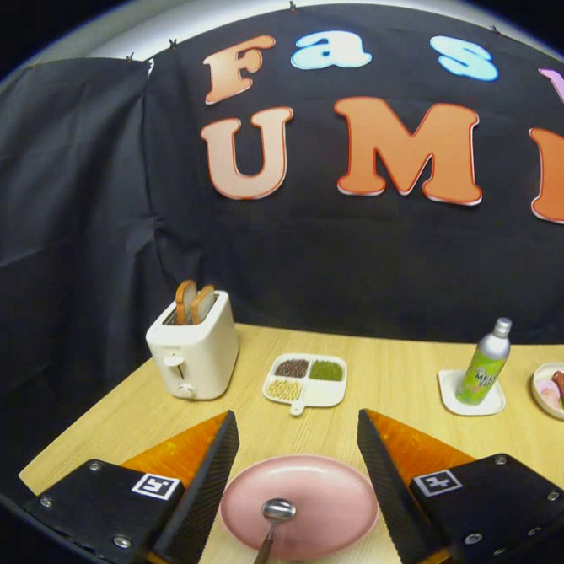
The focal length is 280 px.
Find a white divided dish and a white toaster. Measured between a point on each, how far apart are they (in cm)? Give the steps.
White divided dish: at (322, 393), depth ≈ 49.4 cm
White toaster: at (195, 348), depth ≈ 42.3 cm
Difference in the image plane ≈ 24.0 cm
Depth difference = 49.4 − 42.3 = 7.1 cm
Straight-line distance = √(difference in the image plane² + depth difference²) = √(24.0² + 7.1²) = 25.0 cm
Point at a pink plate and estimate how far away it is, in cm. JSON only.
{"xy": [326, 487], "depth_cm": 29.5}
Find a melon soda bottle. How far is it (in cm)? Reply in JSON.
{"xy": [491, 352], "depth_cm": 35.4}
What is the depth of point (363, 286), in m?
0.73
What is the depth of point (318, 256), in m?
0.74
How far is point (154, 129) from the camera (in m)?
0.67
